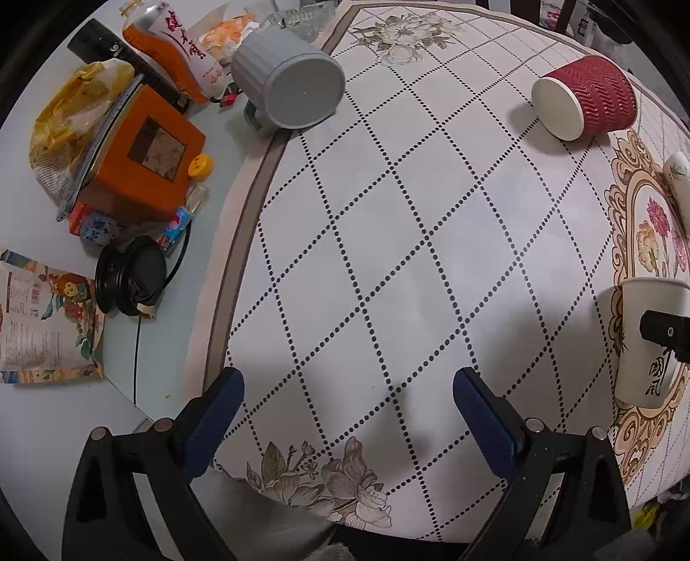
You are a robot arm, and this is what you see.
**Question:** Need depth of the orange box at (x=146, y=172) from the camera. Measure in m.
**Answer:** 0.182 metres.

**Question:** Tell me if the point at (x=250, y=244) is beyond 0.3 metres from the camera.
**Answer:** No.

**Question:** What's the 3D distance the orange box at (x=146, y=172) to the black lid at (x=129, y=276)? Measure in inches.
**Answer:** 4.9 inches.

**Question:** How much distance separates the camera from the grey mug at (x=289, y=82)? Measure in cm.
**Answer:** 15.2 centimetres.

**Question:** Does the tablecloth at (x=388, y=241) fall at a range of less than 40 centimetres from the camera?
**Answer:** Yes.

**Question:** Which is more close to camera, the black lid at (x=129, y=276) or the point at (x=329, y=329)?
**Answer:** The point at (x=329, y=329).

